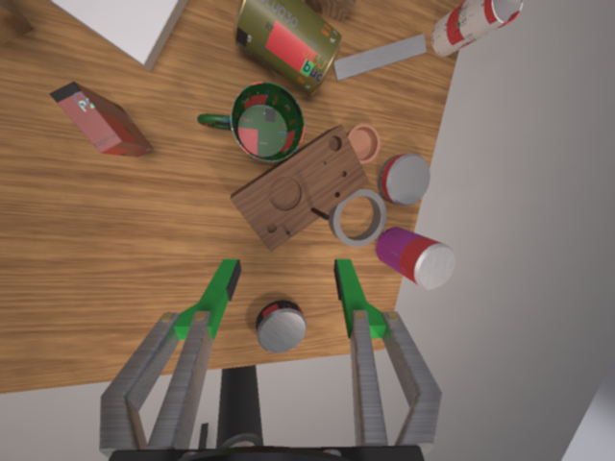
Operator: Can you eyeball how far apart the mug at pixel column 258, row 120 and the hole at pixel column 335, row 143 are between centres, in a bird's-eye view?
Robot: 91 millimetres
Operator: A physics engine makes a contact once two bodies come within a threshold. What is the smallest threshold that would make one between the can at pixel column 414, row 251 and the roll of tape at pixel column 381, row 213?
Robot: 17 millimetres
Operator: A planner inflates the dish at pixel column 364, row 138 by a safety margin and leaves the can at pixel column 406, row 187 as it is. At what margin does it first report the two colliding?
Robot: 28 millimetres
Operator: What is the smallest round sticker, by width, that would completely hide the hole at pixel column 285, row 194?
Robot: 45 millimetres
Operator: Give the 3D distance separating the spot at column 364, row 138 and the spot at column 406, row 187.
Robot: 105 millimetres
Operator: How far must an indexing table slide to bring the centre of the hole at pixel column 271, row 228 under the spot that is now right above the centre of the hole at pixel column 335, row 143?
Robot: 142 millimetres
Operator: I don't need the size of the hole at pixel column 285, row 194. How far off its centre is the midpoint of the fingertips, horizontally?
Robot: 42 millimetres
